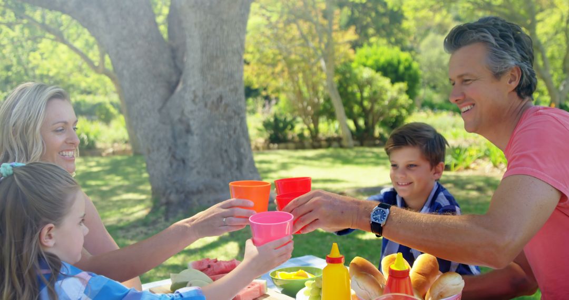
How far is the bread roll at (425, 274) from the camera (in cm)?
205.9
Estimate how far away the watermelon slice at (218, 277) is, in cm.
249.6
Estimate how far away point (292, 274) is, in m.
2.680
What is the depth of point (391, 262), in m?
2.219
